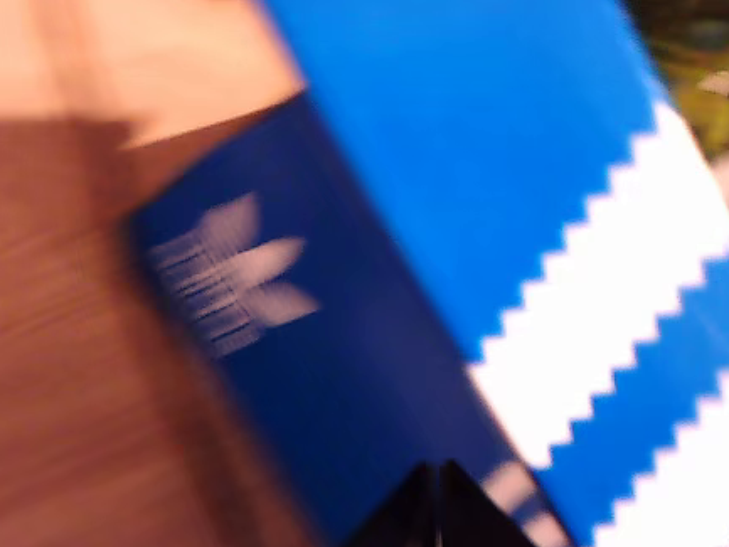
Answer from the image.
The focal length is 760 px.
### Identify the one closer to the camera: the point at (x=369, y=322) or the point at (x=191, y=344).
the point at (x=369, y=322)

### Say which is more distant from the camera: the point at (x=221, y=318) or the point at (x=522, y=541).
the point at (x=221, y=318)

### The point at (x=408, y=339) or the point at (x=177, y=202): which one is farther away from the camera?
the point at (x=177, y=202)

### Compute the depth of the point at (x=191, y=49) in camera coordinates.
41.7 cm

